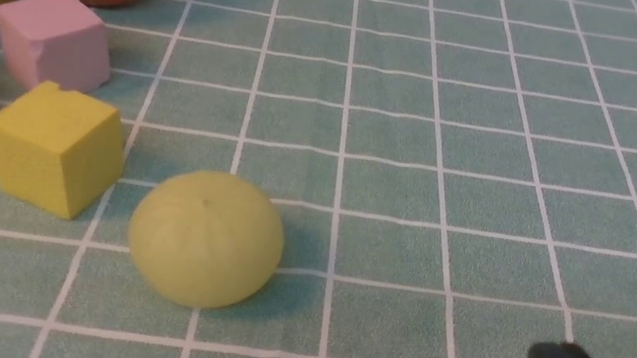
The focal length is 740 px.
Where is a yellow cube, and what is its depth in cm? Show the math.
Location: (54, 133)
Edges: (30, 203), (80, 93)
Apparent size = sqrt((80 - 30)^2 + (203 - 93)^2) = 121 px
Physical size: about 4.8 cm
Depth = focal length * physical size / apparent size = 740 * 4.8 / 121 = 29.4 cm
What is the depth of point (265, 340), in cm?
26.8
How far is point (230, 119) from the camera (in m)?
0.360
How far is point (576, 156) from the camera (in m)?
0.377
